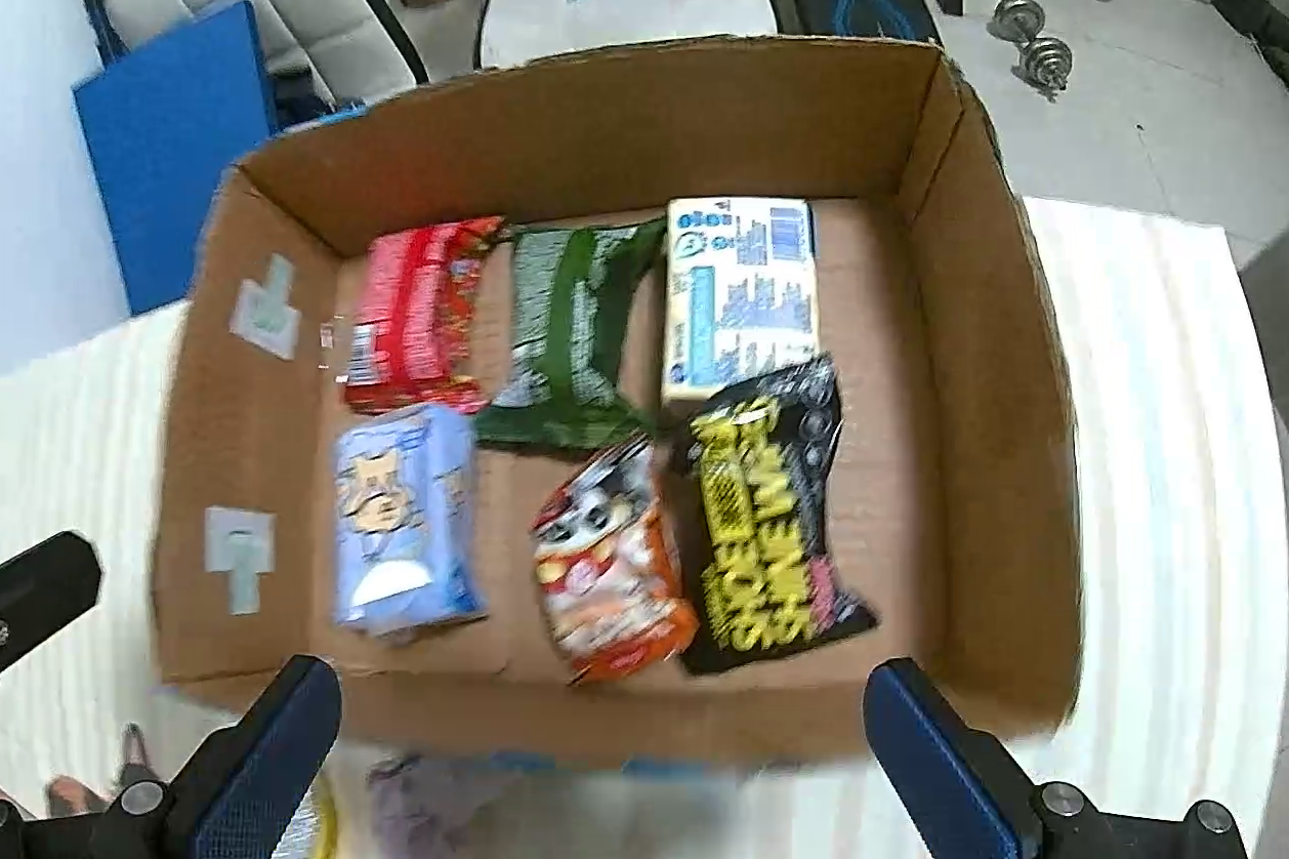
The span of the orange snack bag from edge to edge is 55 mm.
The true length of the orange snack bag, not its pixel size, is 82 mm.
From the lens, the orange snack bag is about 231 mm away.
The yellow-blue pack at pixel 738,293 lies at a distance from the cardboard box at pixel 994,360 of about 100 mm.
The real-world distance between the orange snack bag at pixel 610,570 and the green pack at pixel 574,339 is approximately 89 mm.
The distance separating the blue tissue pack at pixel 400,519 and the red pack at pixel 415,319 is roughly 89 mm.
